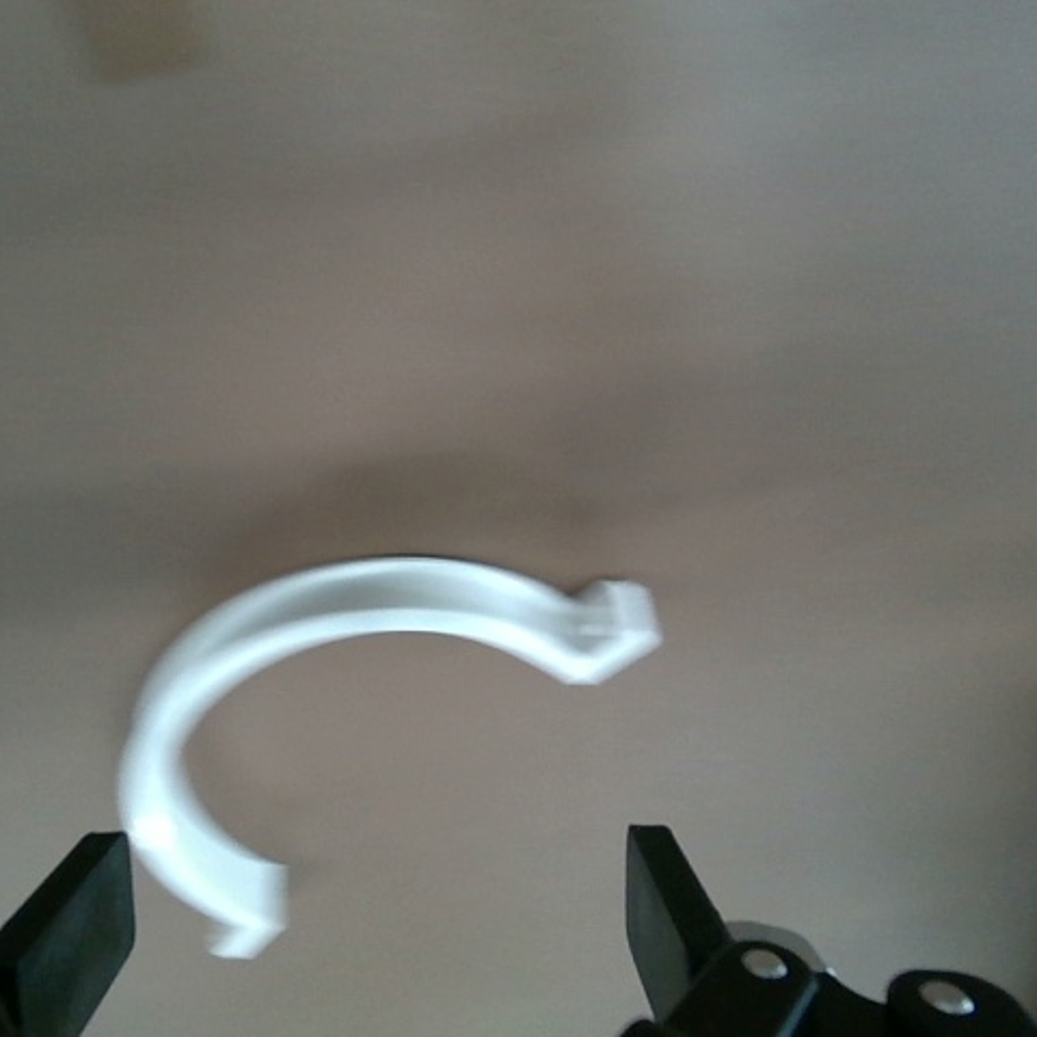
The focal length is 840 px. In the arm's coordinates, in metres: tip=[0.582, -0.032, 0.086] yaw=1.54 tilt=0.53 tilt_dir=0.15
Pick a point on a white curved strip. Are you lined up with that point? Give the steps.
White curved strip: pixel (582, 638)
Going straight down, the gripper lands at: (364, 553)
Error right in the image ≈ 0.063 m
Error up in the image ≈ -0.027 m
Image right, in the arm's axes = (cos(yaw), sin(yaw)) = (cos(1.54), sin(1.54)) = (0.031, 1.000)
Image up, in the arm's axes = (-sin(yaw), cos(yaw)) = (-1.000, 0.031)
Move = error right · image right + error up · image up = 0.063 · (0.031, 1.000) + (-0.027) · (-1.000, 0.031) = (0.029, 0.062) m
Goal = tip + move = (0.582, -0.032) + (0.029, 0.062) = (0.611, 0.030) m
Length of the move = √(0.029² + 0.062²) = 0.068 m
Lined up (within 0.02 m)? 0.068 ≥ 0.02, so no
